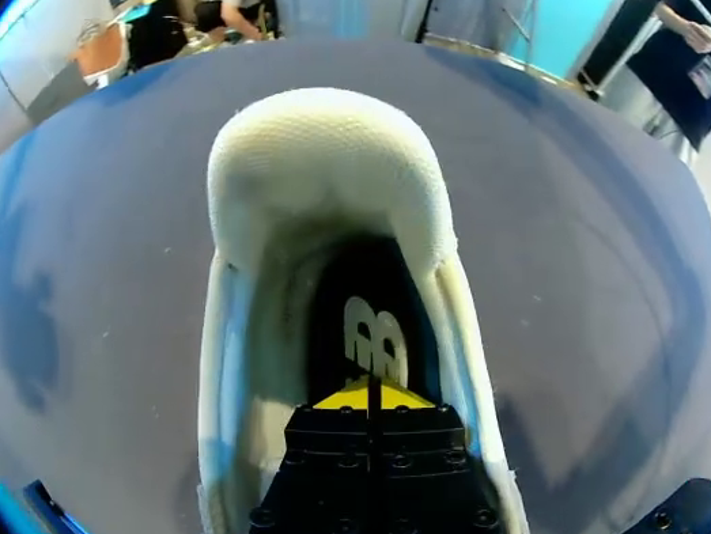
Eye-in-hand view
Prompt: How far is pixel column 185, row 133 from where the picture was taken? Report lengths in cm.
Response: It's roughly 18.8 centimetres from the lens.

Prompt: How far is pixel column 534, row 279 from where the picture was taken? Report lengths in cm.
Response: It's roughly 16.1 centimetres from the lens.

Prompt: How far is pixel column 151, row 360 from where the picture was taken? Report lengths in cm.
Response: It's roughly 13.5 centimetres from the lens.

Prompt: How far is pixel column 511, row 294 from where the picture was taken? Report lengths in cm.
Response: It's roughly 15.7 centimetres from the lens.

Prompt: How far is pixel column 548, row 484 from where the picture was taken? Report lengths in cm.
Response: It's roughly 11.5 centimetres from the lens.

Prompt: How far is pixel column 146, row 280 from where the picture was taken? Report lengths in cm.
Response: It's roughly 15.0 centimetres from the lens.

